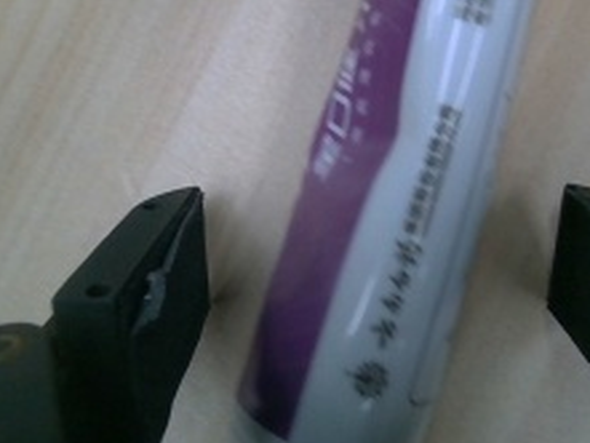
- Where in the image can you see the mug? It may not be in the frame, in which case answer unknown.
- unknown
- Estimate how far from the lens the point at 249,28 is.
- 11.4 centimetres.
